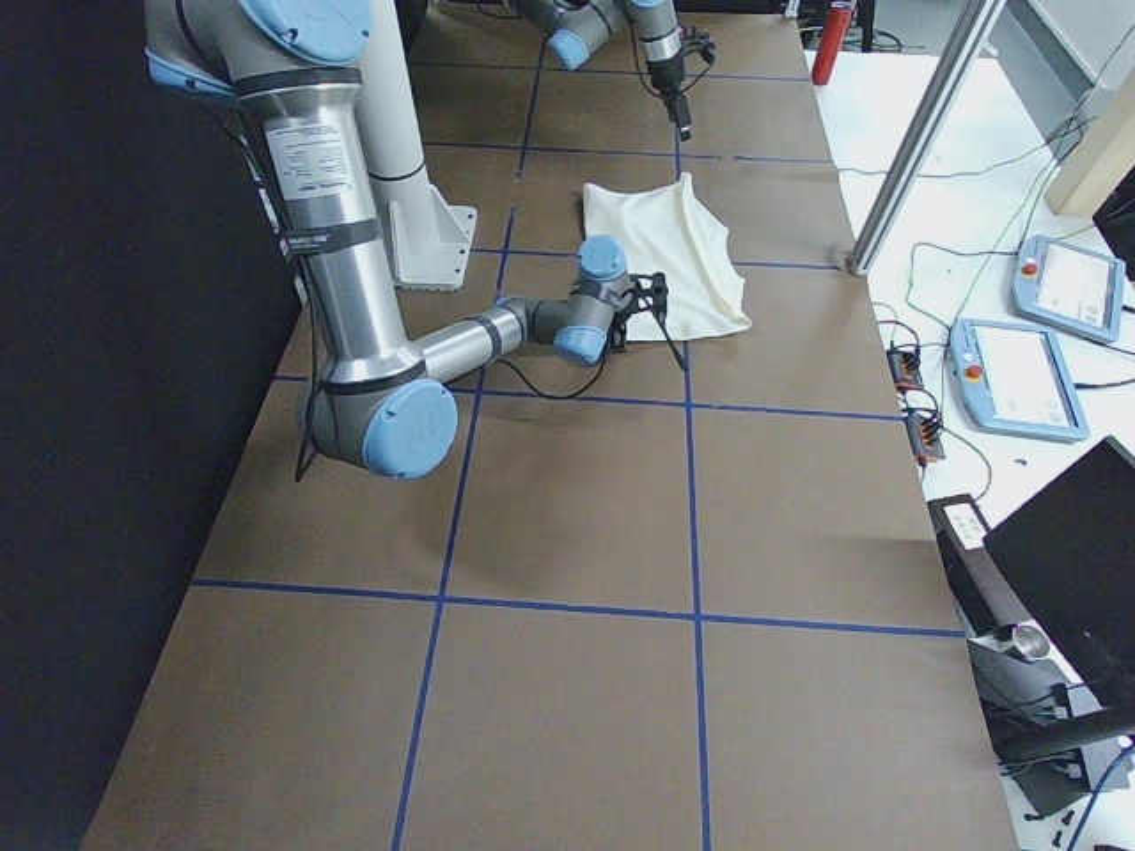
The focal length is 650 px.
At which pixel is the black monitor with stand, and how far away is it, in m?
(1070, 552), 0.864 m
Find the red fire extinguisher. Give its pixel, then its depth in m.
(836, 32), 1.960 m
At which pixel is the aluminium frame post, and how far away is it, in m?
(970, 31), 1.018 m
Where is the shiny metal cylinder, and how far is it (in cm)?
(1027, 639), 106.3 cm
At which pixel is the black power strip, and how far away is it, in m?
(924, 429), 1.282 m
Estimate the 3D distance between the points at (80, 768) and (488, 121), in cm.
161.9
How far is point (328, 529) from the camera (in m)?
1.088
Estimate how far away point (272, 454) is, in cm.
116.6
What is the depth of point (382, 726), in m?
0.916
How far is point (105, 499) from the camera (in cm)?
89.2
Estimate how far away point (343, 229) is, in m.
0.639
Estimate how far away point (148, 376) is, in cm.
96.3
